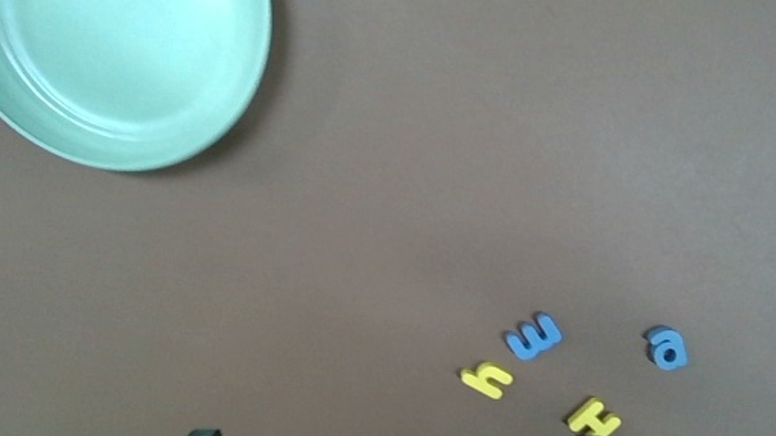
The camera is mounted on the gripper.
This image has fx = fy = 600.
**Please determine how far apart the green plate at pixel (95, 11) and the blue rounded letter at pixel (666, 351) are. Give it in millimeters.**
465 mm

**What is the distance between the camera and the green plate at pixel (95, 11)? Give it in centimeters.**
37.7 cm

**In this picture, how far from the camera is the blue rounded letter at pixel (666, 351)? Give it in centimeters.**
45.5 cm

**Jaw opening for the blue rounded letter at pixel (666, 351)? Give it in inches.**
1.1 in

